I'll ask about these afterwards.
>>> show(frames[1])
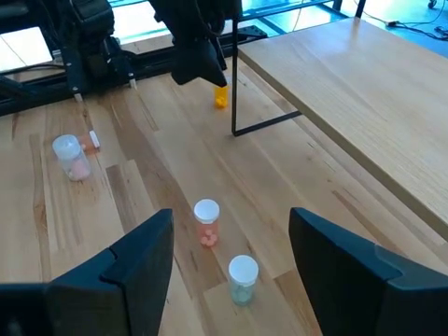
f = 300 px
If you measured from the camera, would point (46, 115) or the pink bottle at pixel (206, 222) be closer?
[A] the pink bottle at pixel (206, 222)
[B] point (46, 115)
[A] the pink bottle at pixel (206, 222)

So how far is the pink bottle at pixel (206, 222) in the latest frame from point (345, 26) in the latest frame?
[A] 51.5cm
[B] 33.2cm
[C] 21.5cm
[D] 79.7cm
[B] 33.2cm

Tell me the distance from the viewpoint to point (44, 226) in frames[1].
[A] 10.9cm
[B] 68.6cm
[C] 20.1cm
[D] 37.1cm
[D] 37.1cm

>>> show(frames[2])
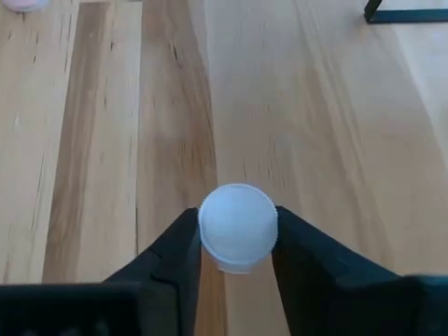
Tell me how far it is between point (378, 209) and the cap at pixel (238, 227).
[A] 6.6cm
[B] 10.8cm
[B] 10.8cm

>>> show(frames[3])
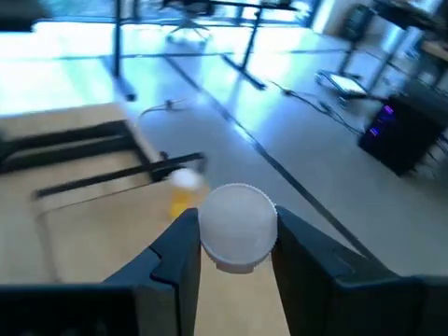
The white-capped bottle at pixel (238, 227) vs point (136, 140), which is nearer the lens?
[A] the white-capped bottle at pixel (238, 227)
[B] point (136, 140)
[A] the white-capped bottle at pixel (238, 227)

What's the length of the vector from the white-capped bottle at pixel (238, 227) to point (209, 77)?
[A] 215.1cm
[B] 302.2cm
[B] 302.2cm

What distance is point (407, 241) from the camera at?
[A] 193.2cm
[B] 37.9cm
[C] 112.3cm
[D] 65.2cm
[A] 193.2cm

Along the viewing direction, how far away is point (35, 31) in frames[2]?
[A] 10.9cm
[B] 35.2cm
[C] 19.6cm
[C] 19.6cm

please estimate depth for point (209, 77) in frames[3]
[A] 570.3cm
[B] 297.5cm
[B] 297.5cm

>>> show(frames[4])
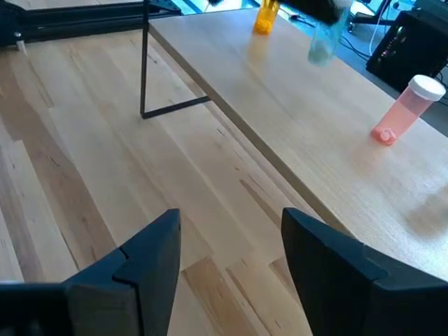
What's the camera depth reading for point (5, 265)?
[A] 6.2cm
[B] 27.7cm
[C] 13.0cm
[B] 27.7cm

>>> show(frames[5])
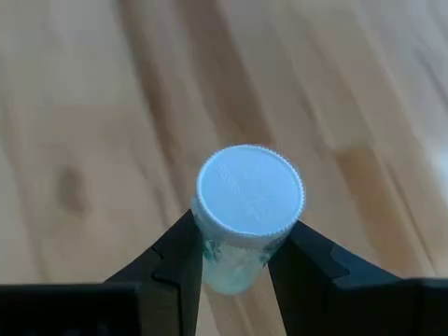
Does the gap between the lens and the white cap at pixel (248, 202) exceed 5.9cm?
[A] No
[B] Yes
[B] Yes

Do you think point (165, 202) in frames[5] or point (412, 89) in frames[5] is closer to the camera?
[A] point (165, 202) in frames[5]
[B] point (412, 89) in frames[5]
[A] point (165, 202) in frames[5]

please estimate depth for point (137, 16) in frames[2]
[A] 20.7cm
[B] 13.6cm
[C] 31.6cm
[A] 20.7cm

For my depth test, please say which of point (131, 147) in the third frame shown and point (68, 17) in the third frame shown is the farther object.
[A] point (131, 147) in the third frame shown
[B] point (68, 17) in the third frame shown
[B] point (68, 17) in the third frame shown

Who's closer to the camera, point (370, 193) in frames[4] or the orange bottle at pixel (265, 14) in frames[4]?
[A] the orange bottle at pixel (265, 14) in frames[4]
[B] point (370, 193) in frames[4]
[B] point (370, 193) in frames[4]

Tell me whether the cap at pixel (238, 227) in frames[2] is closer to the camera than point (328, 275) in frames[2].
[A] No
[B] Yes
[A] No

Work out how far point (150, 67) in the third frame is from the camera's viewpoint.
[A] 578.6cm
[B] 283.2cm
[B] 283.2cm

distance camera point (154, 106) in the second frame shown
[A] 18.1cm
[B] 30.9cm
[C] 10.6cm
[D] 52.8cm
[A] 18.1cm

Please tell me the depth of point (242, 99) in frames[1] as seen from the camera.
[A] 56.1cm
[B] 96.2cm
[A] 56.1cm

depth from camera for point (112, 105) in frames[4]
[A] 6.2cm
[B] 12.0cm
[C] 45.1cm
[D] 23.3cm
[C] 45.1cm

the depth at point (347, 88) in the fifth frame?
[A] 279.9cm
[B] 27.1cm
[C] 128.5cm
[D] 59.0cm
[B] 27.1cm

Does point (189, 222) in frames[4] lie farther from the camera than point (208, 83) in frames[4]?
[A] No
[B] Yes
[B] Yes

